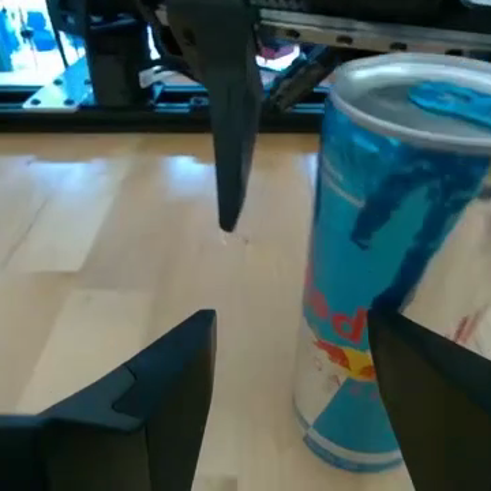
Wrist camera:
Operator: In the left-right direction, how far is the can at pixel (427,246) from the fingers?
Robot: 1.2 in to the right
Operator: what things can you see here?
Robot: a drink can, black gripper fingers, a wooden surface, a metal rail
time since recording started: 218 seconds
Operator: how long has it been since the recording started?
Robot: it's been 218 seconds since the recording started.
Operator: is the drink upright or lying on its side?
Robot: it's standing upright, though it looks a bit tilted in the photo.
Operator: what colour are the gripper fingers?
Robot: the gripper fingers are black.
